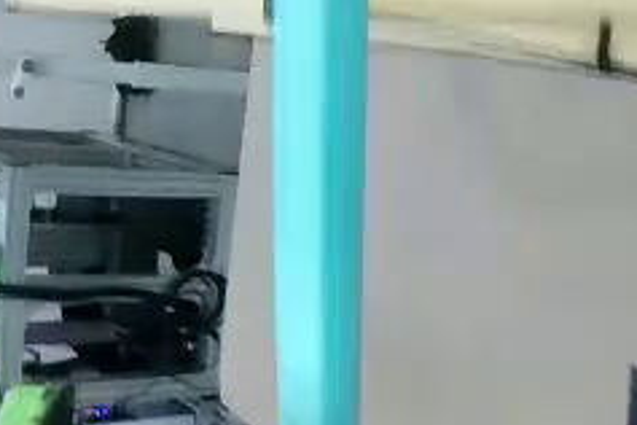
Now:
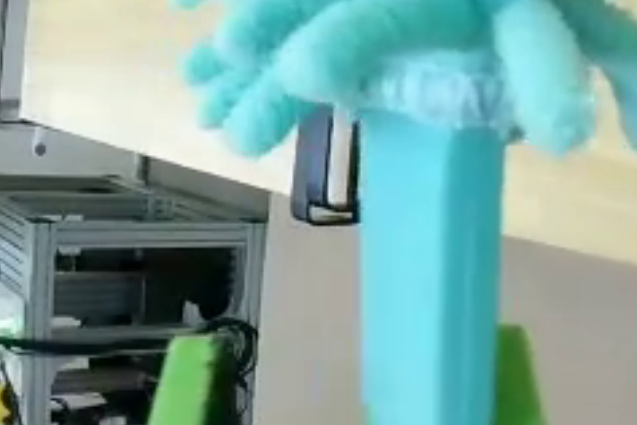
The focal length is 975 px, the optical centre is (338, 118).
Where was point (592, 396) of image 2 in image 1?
[553, 292]
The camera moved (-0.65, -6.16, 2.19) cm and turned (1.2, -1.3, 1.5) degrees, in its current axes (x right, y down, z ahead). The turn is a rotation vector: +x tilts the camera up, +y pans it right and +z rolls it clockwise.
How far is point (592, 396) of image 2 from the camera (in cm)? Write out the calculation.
Match in image 1: (553, 292)
Lens distortion: too large to triangulate
Depth ≈ 66.2 cm
